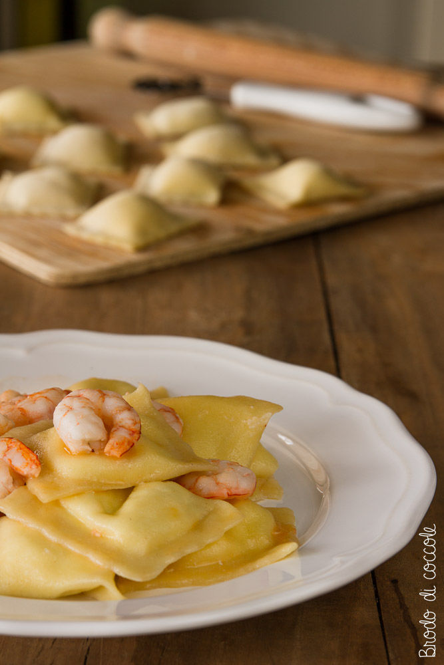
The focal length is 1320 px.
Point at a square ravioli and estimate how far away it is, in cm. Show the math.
Position in the image: (106, 469)
Endpoints: (28, 481), (186, 445)
Span in pixels = √((186 − 28)² + (481 − 445)²) = 162 px
Physical span ≈ 4.9 cm
Distance = focal length × physical span ÷ span in pixels = 1320 × 4.9 ÷ 162 = 39.9 cm
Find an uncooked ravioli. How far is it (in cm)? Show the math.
Position in the image: (128, 221)
Endpoints: (64, 228), (196, 220)
Span in pixels = √((196 − 64)² + (228 − 220)²) = 132 px
Physical span ≈ 6.5 cm
Distance = focal length × physical span ÷ span in pixels = 1320 × 6.5 ÷ 132 = 65.0 cm
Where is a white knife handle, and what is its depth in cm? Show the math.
Position in the image: (328, 106)
Endpoints: (229, 93), (421, 121)
Span in pixels = √((421 − 229)² + (121 − 93)²) = 194 px
Physical span ≈ 12.6 cm
Distance = focal length × physical span ÷ span in pixels = 1320 × 12.6 ÷ 194 = 85.7 cm
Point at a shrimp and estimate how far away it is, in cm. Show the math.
Position in the image: (96, 422)
Endpoints: (54, 413), (140, 431)
Span in pixels = √((140 − 54)² + (431 − 413)²) = 88 px
Physical span ≈ 2.6 cm
Distance = focal length × physical span ÷ span in pixels = 1320 × 2.6 ÷ 88 = 39.0 cm
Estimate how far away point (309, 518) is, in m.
0.415
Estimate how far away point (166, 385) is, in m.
0.481
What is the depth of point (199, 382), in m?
0.481
